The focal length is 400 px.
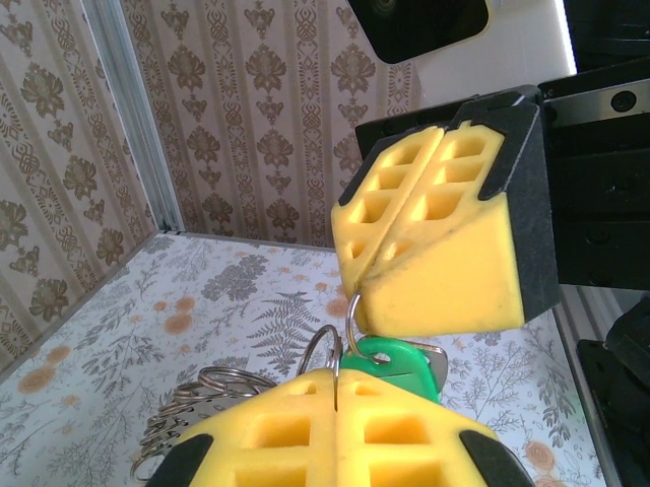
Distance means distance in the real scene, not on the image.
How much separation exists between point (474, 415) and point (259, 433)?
0.443 m

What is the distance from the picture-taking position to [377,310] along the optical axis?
0.297ft

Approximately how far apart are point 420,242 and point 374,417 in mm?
38

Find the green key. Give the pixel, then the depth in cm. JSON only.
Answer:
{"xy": [398, 367], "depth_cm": 9.4}

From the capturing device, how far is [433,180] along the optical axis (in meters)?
0.104

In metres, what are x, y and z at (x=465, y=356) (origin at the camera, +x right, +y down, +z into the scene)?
(0.178, 0.146, 0.512)

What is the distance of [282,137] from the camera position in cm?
68.7

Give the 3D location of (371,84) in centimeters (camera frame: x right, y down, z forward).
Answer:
(6.5, -24.4, 60.3)

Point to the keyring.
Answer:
(195,399)

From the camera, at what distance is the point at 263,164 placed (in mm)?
728

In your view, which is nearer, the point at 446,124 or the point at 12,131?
the point at 446,124

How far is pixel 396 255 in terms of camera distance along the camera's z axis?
3.67 inches

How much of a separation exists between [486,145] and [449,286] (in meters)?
0.040

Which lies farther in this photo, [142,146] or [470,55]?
[142,146]

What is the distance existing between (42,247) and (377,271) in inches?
25.78

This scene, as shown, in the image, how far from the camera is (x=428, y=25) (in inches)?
5.10

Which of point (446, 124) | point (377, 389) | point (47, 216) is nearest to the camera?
point (377, 389)

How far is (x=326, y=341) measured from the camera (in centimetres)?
54.0

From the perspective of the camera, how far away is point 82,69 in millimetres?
615
